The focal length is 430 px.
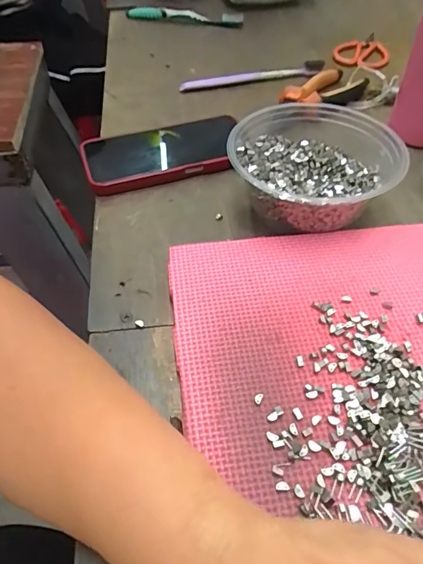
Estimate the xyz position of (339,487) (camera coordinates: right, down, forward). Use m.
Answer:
(0.066, 0.106, 0.222)

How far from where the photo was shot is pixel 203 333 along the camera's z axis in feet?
0.92

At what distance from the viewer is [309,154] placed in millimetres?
385

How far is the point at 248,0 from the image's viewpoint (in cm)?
68.8

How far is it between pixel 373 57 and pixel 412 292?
1.447 feet

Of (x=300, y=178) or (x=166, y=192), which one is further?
(x=166, y=192)

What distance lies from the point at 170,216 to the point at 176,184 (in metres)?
0.04

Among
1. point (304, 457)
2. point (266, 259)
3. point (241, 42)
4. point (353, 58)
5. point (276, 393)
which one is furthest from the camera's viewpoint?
point (241, 42)

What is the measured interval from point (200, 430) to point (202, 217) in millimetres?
199

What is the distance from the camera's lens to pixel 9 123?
0.54 metres

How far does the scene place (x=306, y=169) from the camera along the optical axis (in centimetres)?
37.6

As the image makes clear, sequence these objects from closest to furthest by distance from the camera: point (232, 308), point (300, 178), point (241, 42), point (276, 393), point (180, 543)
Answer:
point (180, 543), point (276, 393), point (232, 308), point (300, 178), point (241, 42)

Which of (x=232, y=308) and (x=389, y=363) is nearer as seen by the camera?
(x=389, y=363)

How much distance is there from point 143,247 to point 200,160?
11.5cm

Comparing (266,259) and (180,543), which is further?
(266,259)

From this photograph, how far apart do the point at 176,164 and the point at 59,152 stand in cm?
62.4

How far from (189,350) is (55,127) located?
2.383ft

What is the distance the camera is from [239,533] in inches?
6.05

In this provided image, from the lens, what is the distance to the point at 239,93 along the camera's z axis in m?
0.55

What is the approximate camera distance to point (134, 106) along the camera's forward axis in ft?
1.71

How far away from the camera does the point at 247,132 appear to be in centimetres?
37.0

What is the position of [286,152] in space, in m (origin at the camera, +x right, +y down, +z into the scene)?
(0.066, -0.114, 0.380)

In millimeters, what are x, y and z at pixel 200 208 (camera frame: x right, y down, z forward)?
(-10, -66, 386)
